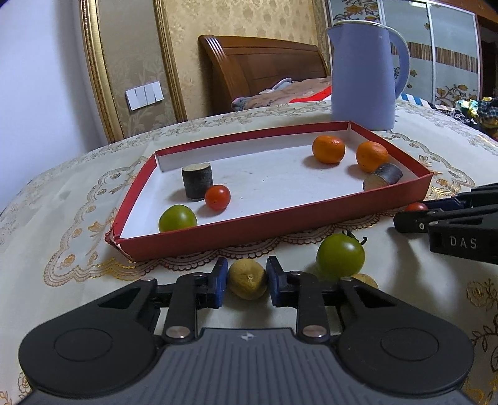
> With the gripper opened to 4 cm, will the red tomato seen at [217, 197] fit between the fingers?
yes
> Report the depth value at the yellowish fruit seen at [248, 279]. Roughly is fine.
13 cm
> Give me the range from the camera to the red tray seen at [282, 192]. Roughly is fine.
25 cm
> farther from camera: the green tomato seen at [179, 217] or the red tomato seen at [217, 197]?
the red tomato
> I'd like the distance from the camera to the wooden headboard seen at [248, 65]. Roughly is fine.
122 cm
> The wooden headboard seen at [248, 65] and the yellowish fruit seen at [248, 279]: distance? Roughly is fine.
141 cm
